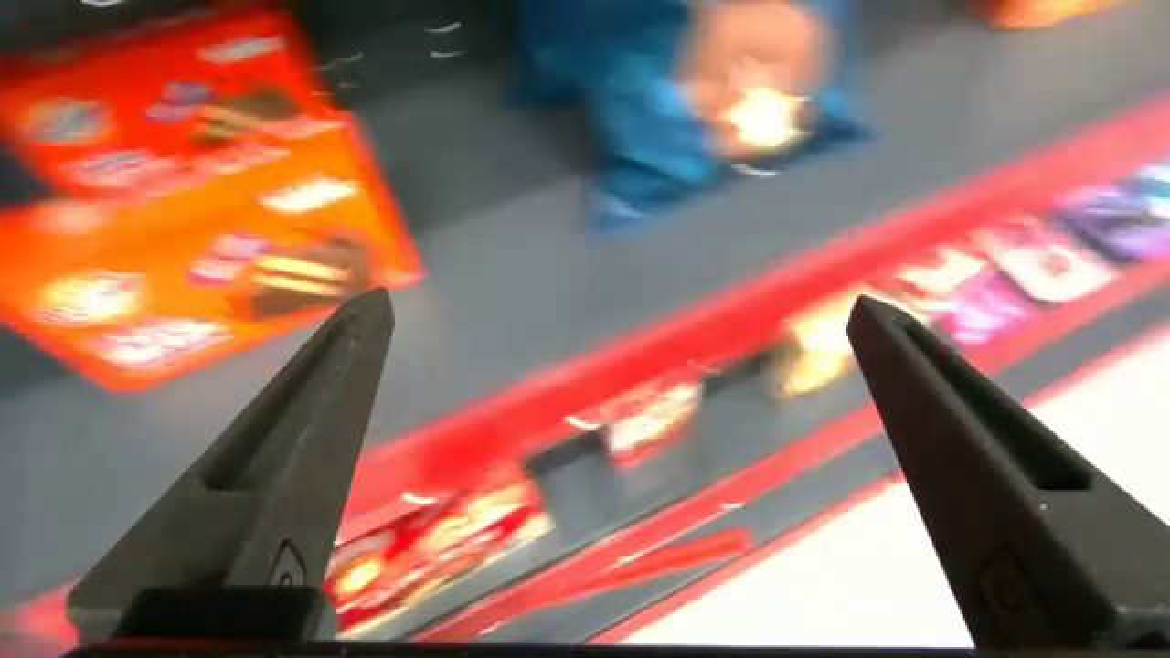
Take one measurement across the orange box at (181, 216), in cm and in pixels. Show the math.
True size ≈ 21.9 cm
Opposite edges: (111, 37), (235, 354)
Size in the image = √((235 − 111)² + (354 − 37)²) = 340 px
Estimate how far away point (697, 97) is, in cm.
34.3
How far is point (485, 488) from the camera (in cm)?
62.4
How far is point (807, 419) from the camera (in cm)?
77.1
